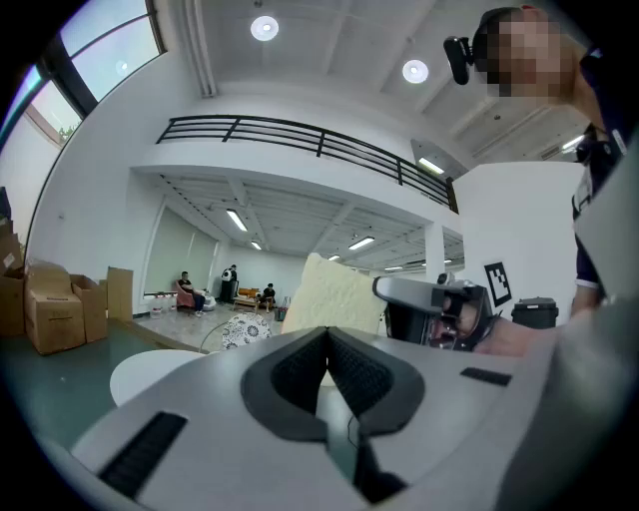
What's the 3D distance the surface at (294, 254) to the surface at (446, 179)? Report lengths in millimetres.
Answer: 5675 millimetres
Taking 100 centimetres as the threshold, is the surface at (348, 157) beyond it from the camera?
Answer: yes
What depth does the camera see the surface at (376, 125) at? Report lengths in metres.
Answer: 2.738 metres
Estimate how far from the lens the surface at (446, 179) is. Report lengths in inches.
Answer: 111.0 inches
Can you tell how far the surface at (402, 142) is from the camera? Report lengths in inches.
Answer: 112.1 inches
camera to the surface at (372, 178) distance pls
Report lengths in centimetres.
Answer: 201.5 centimetres
